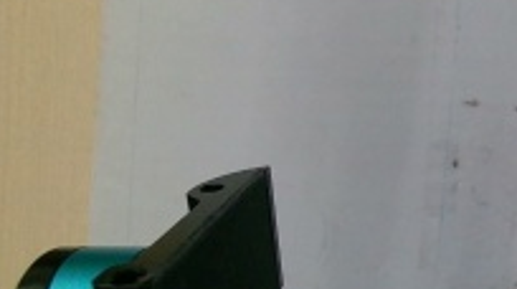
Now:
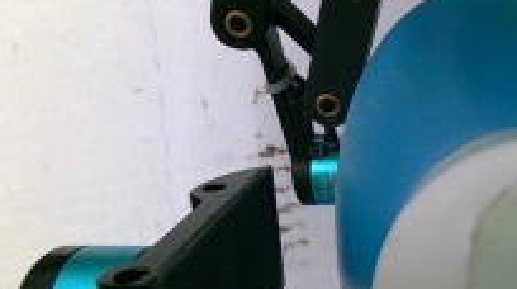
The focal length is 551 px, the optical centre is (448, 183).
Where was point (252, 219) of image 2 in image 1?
on the gripper
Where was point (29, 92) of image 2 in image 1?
out of view
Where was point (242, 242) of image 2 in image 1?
on the gripper
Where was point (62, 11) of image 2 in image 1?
out of view
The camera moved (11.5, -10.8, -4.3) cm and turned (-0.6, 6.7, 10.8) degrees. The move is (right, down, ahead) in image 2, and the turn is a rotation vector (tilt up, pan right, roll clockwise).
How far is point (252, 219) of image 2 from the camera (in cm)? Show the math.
Match in image 1: it moves with the camera, so can't triangulate
Estimated depth ≈ 9.5 cm
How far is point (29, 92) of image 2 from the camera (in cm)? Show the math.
Match in image 1: out of view, so can't triangulate
Estimated depth ≈ 31.4 cm
